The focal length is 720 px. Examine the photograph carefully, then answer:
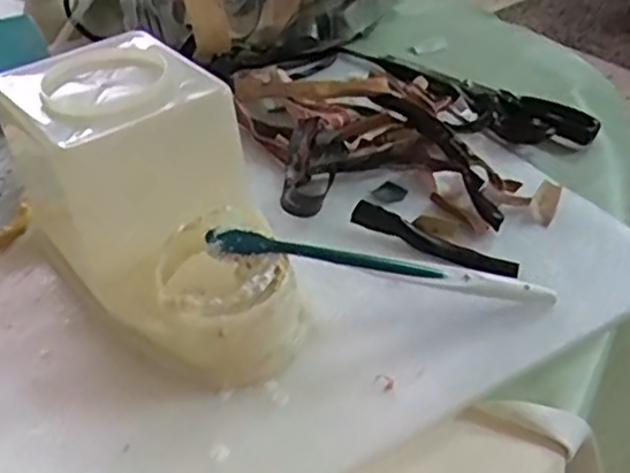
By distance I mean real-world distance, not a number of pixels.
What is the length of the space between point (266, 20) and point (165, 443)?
424 mm

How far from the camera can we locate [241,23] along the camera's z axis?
645mm

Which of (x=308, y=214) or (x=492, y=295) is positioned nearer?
(x=492, y=295)

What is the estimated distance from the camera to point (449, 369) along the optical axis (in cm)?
35.9

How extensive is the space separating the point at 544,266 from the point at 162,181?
0.216 m

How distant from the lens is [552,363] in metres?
0.366

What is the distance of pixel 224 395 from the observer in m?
0.359

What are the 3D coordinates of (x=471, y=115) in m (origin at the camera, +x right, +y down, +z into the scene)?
(0.123, -0.095, 0.562)

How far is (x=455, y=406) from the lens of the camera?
0.350 metres

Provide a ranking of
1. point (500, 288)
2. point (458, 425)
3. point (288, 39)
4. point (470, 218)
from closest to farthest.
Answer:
point (458, 425) < point (500, 288) < point (470, 218) < point (288, 39)

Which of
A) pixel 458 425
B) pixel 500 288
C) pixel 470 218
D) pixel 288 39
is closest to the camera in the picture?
pixel 458 425

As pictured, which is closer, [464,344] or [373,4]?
[464,344]

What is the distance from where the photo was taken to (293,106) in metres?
0.563

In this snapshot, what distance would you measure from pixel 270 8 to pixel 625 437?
0.493m

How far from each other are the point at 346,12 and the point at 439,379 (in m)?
0.423

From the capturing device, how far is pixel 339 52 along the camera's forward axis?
0.660m

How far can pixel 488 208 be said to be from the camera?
442 mm

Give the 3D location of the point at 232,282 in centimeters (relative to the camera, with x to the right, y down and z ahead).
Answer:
(-4.6, 2.5, 39.9)

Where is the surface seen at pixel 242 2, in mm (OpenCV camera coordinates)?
(-64, -206, 638)

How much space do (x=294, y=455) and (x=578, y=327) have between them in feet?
0.531

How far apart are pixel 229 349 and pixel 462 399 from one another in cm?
11.7

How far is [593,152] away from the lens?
0.520 metres

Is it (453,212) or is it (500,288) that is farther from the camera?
(453,212)
